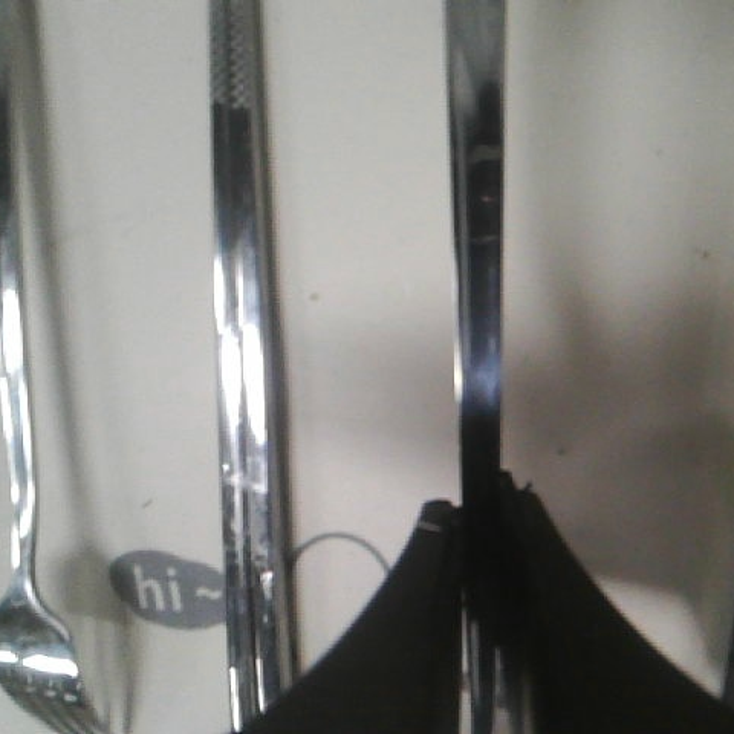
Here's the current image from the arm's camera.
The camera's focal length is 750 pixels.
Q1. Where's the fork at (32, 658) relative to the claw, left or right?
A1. The answer is left.

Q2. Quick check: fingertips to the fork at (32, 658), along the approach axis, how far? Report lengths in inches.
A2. The fork at (32, 658): 1.1 inches.

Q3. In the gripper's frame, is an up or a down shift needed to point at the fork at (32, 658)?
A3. Move the gripper down.

